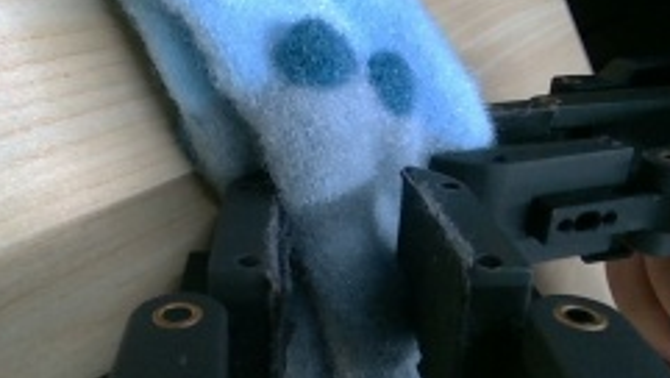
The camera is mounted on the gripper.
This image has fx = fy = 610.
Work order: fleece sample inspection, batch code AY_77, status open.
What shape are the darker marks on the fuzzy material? Round to oval spots
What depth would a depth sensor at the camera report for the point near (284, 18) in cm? approx. 9.2 cm
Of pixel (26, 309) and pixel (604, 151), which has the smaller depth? pixel (26, 309)
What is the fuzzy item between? The two black gripper jaws
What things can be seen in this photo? A fuzzy blue item with darker spots, black gripper parts, a light wooden surface and a bit of someone's skin.
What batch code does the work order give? AY_77
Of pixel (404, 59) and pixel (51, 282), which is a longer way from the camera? pixel (404, 59)
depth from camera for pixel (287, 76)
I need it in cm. approx. 8.8 cm
